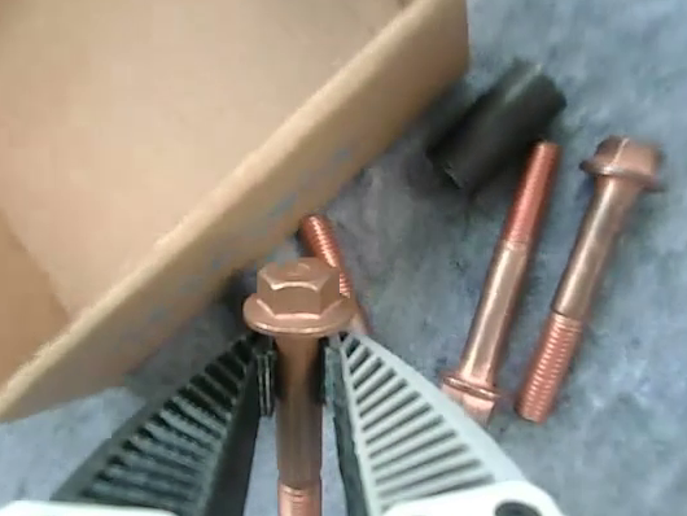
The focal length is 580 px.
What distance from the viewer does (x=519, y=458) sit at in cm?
16.0

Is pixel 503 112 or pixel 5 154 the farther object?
pixel 5 154

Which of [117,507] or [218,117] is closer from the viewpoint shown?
[117,507]

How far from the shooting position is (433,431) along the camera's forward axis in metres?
0.093

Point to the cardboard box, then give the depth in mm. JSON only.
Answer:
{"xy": [165, 110], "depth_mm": 188}

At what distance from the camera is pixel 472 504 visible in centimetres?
7.8

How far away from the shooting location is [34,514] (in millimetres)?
73

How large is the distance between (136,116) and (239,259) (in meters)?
0.068

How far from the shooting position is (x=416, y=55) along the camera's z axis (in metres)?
0.129

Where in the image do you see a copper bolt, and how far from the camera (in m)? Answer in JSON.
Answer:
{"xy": [296, 297], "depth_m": 0.122}

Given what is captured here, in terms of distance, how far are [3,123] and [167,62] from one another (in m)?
0.069

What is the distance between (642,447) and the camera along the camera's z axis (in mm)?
153

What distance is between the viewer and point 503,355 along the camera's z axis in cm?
16.0

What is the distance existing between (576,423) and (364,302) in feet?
0.211

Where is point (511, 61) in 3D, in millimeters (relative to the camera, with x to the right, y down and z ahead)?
(46, -54, 163)

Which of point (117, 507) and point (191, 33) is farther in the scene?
point (191, 33)

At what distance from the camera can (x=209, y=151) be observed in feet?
0.604

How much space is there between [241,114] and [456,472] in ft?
0.430

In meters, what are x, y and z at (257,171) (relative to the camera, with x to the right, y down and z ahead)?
(-0.018, -0.018, 0.124)
